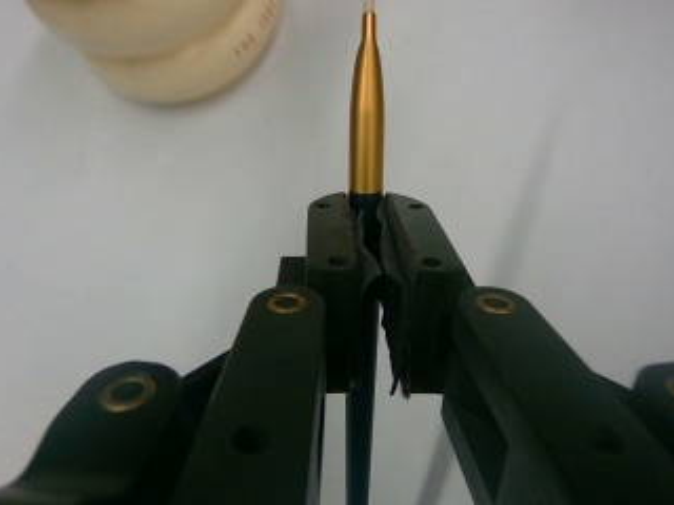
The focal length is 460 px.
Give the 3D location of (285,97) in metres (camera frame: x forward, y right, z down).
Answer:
(0.219, -0.025, -0.074)

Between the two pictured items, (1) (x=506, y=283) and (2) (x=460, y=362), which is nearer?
(2) (x=460, y=362)

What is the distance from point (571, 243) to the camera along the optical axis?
17.9 centimetres

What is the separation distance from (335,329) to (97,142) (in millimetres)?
202

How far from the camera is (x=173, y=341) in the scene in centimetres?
19.4

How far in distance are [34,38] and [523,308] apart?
303 millimetres

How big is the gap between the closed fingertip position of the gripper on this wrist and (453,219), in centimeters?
8.8

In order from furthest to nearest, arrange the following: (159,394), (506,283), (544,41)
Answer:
(544,41) → (506,283) → (159,394)

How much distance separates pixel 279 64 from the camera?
0.739ft

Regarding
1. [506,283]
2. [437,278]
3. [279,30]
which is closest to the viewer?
[437,278]

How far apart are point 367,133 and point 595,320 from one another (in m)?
0.12

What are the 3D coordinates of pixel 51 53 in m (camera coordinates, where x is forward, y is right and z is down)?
(0.252, -0.159, -0.111)

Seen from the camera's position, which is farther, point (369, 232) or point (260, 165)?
point (260, 165)

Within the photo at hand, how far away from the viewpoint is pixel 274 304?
0.08 metres

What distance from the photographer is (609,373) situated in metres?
0.17

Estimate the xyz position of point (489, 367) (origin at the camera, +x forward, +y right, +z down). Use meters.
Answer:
(0.065, 0.022, 0.016)

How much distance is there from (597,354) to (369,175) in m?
0.12

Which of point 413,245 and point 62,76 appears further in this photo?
point 62,76

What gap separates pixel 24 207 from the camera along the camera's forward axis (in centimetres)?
22.6

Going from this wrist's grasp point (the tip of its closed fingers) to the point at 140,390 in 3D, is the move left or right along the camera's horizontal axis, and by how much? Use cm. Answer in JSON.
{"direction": "left", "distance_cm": 3.6}

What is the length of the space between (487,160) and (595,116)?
49 mm

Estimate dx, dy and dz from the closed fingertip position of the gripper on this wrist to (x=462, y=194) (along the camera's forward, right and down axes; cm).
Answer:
(8.0, 4.3, -2.6)

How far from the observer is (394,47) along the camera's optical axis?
0.22 metres

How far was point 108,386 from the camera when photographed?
0.200ft

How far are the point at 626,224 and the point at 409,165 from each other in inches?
3.48

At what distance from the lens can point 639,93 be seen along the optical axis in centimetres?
19.2

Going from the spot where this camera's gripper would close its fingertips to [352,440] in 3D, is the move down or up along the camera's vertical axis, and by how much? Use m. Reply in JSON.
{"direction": "down", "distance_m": 0.045}
